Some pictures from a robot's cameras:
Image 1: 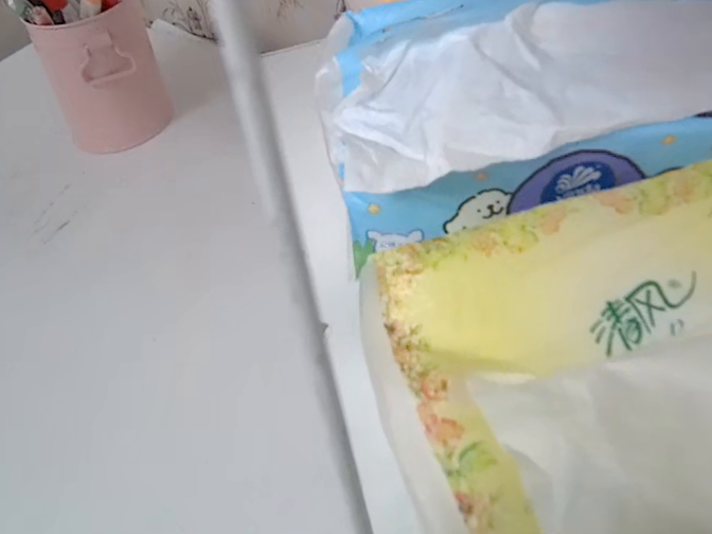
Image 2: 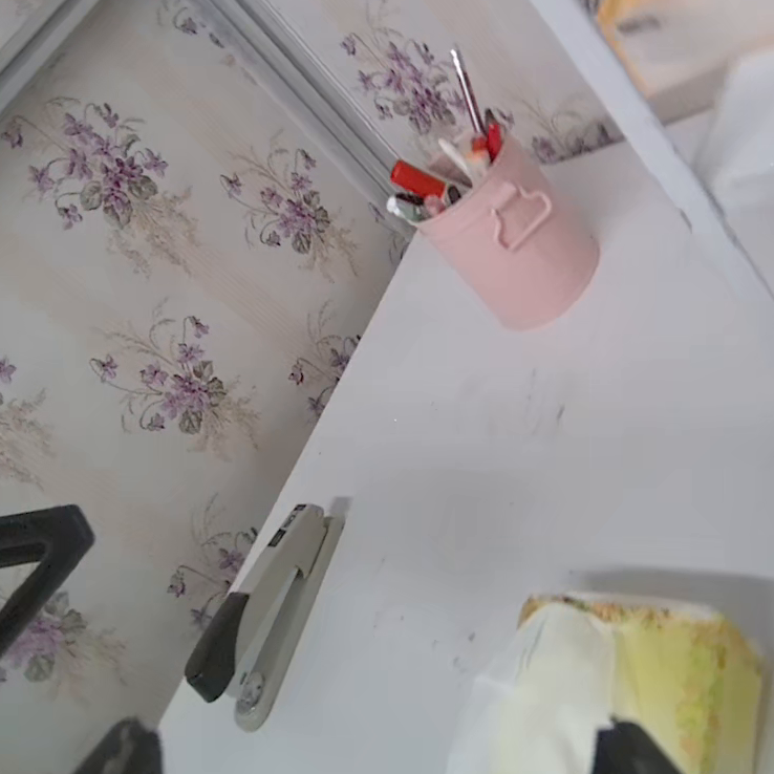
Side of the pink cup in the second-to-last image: left.
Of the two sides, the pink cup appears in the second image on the right.
